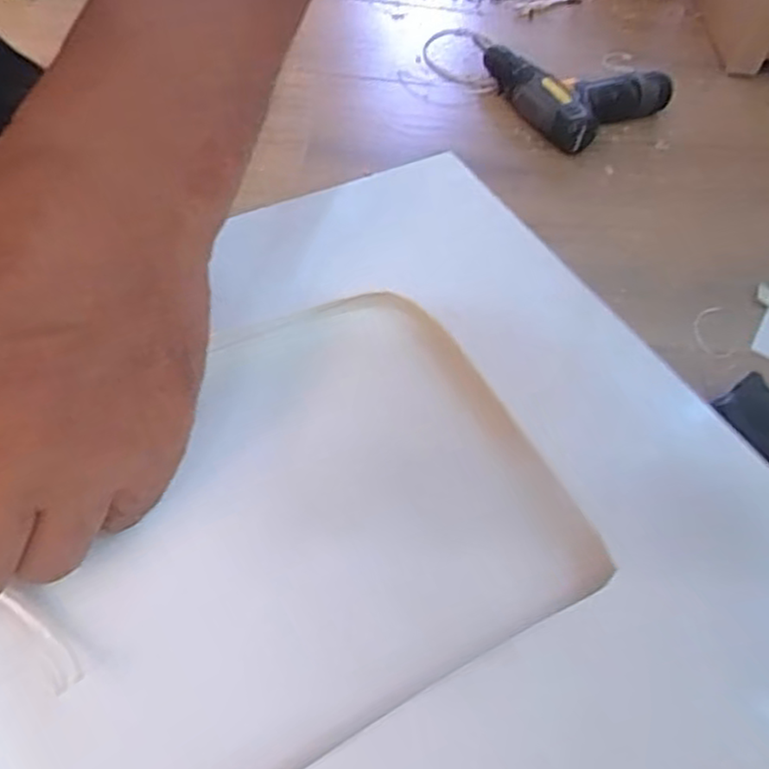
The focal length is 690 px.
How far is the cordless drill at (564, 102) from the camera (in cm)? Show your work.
Opposite edges: (482, 61), (673, 93)
Real span ≈ 24.2 cm
Span in pixels = √((673 − 482)² + (93 − 61)²) = 194 px
Distance = focal length × real span / span in pixels = 690 × 24.2 / 194 = 86.1 cm
